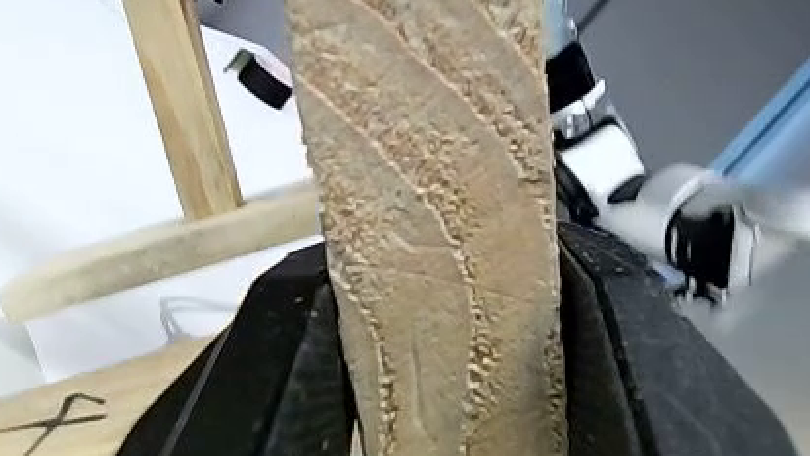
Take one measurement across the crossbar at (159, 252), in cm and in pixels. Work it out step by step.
Real span: about 2.3 cm
Endpoints: (151, 225), (167, 276)
Apparent span = sqrt((167 - 151)^2 + (276 - 225)^2) = 53 px
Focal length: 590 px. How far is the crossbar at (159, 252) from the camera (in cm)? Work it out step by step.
Depth = focal length * real span / apparent span = 590 * 2.3 / 53 = 25.6 cm
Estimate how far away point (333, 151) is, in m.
0.074
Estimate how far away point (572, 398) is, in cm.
7.9
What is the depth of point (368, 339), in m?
0.077
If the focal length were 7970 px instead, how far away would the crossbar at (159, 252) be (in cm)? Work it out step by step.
Depth = focal length * real span / apparent span = 7970 * 2.3 / 53 = 345.9 cm
